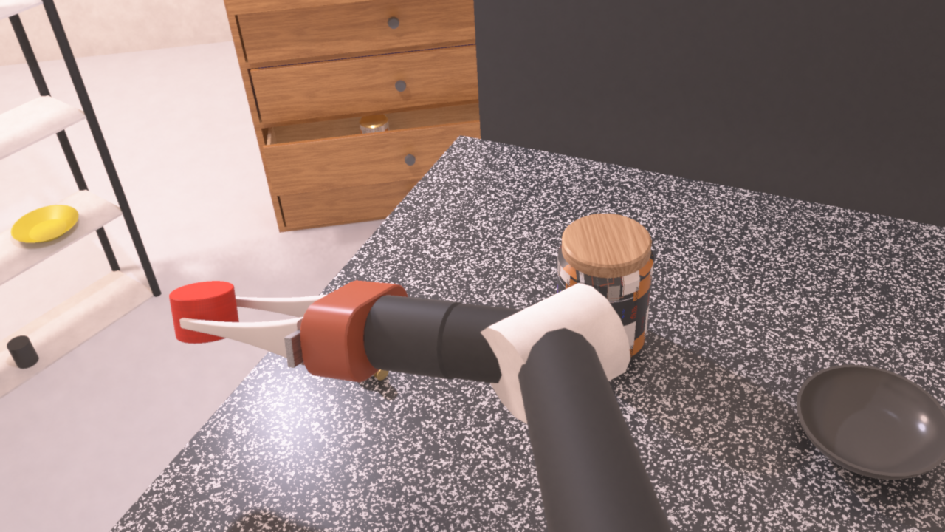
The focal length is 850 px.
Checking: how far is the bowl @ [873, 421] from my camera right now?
approx. 733mm
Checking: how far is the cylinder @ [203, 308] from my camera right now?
approx. 665mm
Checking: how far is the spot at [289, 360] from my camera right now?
approx. 594mm
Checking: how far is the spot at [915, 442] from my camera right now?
approx. 710mm
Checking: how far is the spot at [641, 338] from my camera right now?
approx. 793mm
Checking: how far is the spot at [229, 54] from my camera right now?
approx. 3226mm
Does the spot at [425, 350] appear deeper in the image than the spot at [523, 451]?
no
